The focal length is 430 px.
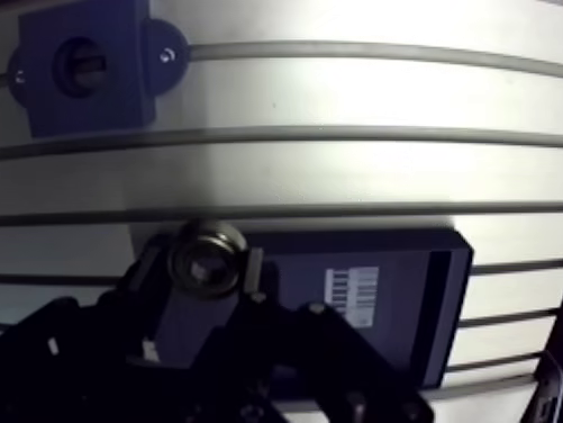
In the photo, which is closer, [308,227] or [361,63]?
[361,63]

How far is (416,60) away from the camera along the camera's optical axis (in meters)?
0.24

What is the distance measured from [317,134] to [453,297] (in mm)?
140

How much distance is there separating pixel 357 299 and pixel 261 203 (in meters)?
0.10

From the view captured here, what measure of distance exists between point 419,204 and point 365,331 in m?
0.10

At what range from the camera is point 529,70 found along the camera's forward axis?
0.795ft

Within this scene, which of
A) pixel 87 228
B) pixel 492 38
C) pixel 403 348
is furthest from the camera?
pixel 403 348

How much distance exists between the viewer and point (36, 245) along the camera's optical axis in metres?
0.28

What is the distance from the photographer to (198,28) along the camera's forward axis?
22.6 centimetres

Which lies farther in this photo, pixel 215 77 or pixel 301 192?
pixel 301 192

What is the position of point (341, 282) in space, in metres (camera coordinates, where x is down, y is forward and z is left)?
(0.048, 0.285, -0.040)

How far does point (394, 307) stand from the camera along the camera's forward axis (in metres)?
0.29

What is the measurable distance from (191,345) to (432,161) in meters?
0.21

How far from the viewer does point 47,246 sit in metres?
0.28

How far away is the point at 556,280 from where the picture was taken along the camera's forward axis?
0.989 ft

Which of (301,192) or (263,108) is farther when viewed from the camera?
(301,192)

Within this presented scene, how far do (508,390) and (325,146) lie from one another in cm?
28.9

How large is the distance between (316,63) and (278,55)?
2.3cm

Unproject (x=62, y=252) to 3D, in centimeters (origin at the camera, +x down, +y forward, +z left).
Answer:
(2.9, 27.9, 15.7)

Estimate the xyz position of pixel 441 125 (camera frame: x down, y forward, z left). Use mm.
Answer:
(-54, 250, -98)

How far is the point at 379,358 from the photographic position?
0.338 feet

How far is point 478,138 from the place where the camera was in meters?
0.26

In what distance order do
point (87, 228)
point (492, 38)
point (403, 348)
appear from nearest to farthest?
point (492, 38) → point (87, 228) → point (403, 348)
